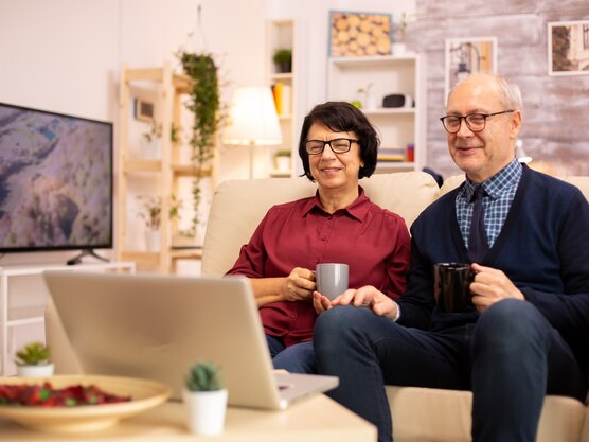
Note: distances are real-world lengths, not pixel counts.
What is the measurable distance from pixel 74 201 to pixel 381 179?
2.14 m

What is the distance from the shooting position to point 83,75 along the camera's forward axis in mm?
4385

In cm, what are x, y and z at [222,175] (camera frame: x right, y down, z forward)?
(-53, -34, 610)

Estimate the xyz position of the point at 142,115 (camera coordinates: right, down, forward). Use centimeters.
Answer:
(-90, -63, 487)

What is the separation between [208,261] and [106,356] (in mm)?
1112

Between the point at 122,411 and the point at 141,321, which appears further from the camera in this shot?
the point at 141,321

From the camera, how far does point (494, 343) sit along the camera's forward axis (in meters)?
1.51

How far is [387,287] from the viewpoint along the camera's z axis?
2.16 metres

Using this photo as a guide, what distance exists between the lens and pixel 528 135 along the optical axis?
613 centimetres

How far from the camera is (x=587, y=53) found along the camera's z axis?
19.9ft

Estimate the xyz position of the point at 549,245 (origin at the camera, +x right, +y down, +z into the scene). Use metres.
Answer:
(0.57, 0.05, 1.84)

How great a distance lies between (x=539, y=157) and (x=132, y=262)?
10.8 feet

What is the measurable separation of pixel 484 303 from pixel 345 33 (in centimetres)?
513

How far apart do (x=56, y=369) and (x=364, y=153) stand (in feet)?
3.43

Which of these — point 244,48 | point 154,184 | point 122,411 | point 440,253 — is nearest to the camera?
point 122,411

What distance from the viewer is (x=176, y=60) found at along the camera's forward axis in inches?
210

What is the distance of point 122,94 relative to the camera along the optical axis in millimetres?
4560

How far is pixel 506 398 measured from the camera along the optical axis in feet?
4.75

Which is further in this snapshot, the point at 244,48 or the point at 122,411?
the point at 244,48

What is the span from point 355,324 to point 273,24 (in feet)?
17.0

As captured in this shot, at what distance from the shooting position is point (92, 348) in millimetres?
1372

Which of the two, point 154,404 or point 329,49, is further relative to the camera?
point 329,49

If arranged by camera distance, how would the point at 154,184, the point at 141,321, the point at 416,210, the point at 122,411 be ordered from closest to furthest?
the point at 122,411 → the point at 141,321 → the point at 416,210 → the point at 154,184
